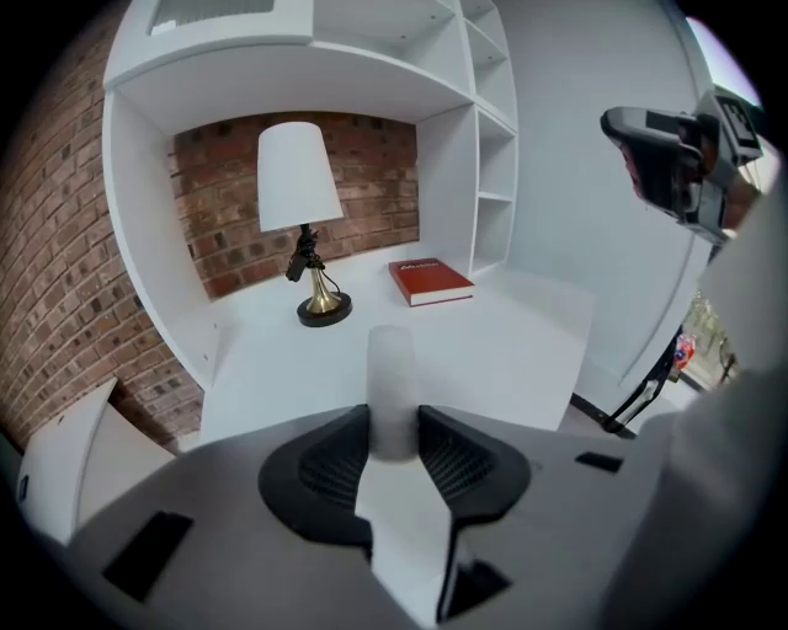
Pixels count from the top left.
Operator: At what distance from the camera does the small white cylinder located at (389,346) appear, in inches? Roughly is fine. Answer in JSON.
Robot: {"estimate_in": 5}
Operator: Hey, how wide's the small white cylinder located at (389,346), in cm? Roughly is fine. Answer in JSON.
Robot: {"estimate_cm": 3}
